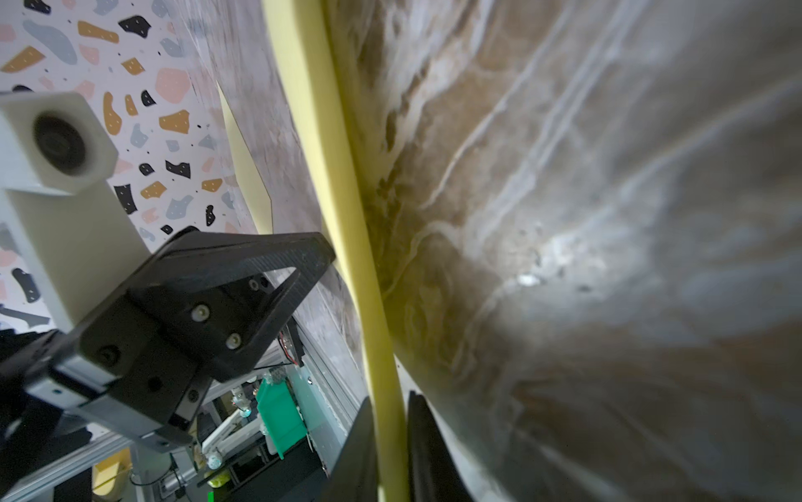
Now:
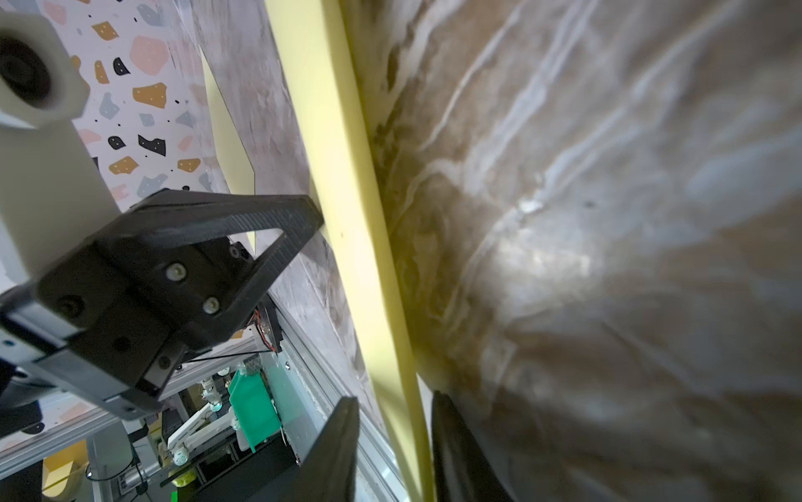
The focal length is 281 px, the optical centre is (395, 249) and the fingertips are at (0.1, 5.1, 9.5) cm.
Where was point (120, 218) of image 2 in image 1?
[149, 265]
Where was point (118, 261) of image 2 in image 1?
[149, 307]
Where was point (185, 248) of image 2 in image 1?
[208, 290]
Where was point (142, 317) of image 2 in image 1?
[171, 356]
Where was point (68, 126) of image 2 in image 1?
[103, 186]
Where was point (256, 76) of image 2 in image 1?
[267, 116]
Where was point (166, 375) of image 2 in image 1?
[196, 408]
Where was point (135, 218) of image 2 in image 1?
[162, 265]
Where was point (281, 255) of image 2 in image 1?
[296, 291]
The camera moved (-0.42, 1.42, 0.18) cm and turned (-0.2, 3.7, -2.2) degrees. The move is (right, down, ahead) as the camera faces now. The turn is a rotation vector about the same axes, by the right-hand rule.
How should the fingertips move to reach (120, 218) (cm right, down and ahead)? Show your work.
Match in image 1: (149, 265)
Lens distortion: small, but non-square pixels can throw off triangulation
Estimated depth ≈ 12.2 cm
Right of the camera ≈ -12.0 cm
Down from the camera ≈ -1.2 cm
From the fingertips = (right, down, depth) − fingertips = (-12.0, -1.2, 12.2) − (0.1, 5.1, 9.5) = (-12.1, -6.3, 2.7) cm
Would closing now pinch that exact spot? no
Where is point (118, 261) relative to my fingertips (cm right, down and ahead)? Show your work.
Match in image 1: (149, 307)
Lens distortion: small, but non-square pixels can throw off triangulation
Estimated depth ≈ 11.3 cm
Right of the camera = (x − centre x) × depth ÷ focal length = (118 − 395) × 11.3 ÷ 281 = -11.1 cm
Down from the camera = (y − centre y) × depth ÷ focal length = (261 − 249) × 11.3 ÷ 281 = 0.5 cm
From the fingertips = (right, down, depth) − fingertips = (-11.1, 0.5, 11.3) − (0.1, 5.1, 9.5) = (-11.2, -4.6, 1.8) cm
Would closing now pinch that exact spot? no
